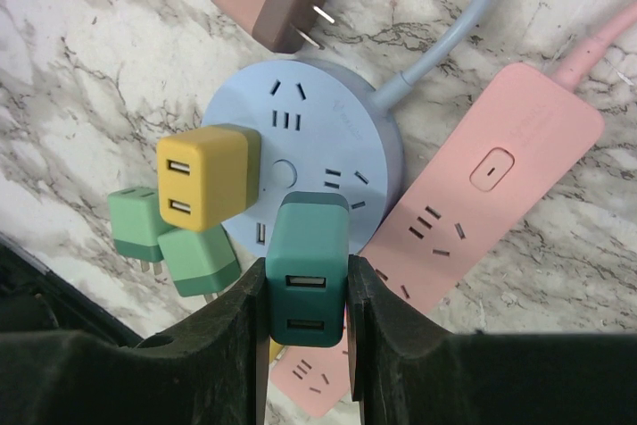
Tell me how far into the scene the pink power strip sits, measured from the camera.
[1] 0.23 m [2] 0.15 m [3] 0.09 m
[2] 0.15 m
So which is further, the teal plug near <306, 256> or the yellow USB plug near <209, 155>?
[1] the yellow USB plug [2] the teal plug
[1] the yellow USB plug
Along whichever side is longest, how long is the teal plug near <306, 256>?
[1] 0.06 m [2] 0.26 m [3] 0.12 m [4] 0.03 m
[1] 0.06 m
